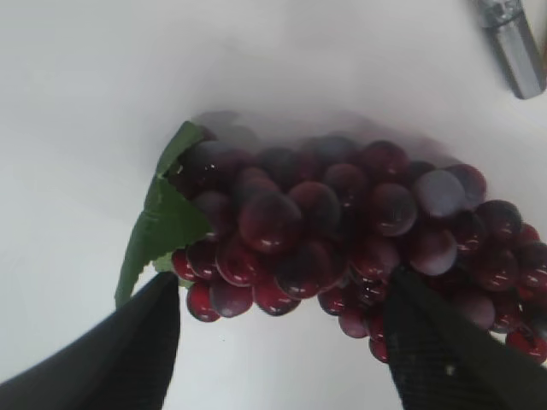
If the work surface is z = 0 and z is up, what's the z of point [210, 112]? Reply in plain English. Measured up from the work surface, point [210, 112] is at 0.000 m.
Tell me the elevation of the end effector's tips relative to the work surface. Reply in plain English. The fingertips are 0.073 m off the work surface.
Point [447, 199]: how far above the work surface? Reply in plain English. Relative to the work surface, the height of point [447, 199] is 0.040 m.
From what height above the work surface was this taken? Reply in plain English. The lens's height over the work surface is 0.163 m.
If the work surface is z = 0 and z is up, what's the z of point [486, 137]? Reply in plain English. Measured up from the work surface, point [486, 137] is at 0.000 m.
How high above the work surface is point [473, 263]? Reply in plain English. Point [473, 263] is 0.044 m above the work surface.
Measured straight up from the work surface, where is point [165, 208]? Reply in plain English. Relative to the work surface, the height of point [165, 208] is 0.057 m.
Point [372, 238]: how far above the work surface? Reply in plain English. Point [372, 238] is 0.048 m above the work surface.
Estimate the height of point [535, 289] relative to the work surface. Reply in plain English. Measured up from the work surface, point [535, 289] is at 0.043 m.
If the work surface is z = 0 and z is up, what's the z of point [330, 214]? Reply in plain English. Relative to the work surface, the height of point [330, 214] is 0.053 m.
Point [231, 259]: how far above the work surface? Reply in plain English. Point [231, 259] is 0.063 m above the work surface.
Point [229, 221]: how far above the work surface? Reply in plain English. Relative to the work surface, the height of point [229, 221] is 0.050 m.
